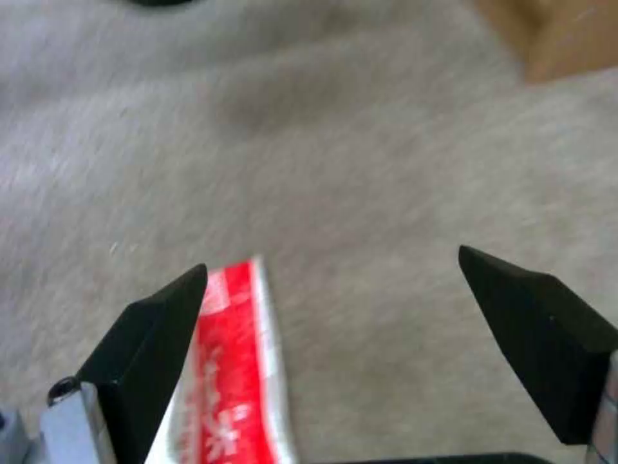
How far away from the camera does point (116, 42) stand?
42.7cm

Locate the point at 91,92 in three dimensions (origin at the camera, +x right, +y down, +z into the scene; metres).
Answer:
(-0.264, -0.124, 0.382)

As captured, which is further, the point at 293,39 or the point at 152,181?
the point at 293,39

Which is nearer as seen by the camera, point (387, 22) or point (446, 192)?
point (446, 192)

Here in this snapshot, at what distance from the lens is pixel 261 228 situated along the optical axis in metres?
0.295

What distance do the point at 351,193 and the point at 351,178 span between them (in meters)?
0.014

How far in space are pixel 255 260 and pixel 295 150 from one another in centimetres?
10.9

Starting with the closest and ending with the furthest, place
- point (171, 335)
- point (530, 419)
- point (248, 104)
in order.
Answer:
point (171, 335)
point (530, 419)
point (248, 104)

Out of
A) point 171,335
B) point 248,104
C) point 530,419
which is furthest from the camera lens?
point 248,104

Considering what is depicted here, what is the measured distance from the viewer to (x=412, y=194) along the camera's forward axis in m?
0.314

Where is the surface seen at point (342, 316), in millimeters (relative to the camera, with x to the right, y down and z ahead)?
(27, 53, 258)

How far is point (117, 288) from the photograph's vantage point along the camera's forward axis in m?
0.267

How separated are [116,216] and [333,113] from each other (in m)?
0.239

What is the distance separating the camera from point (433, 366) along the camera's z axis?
24.0 cm

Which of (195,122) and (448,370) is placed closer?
(448,370)

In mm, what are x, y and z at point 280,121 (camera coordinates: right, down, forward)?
(-32, -91, 360)

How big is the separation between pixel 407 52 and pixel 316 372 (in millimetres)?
339

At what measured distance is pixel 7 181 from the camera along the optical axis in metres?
0.319

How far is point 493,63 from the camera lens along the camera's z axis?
411 mm

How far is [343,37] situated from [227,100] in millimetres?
176

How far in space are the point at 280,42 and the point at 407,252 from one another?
28.1 cm

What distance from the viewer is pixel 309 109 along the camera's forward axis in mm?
369

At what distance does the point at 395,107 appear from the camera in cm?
37.1
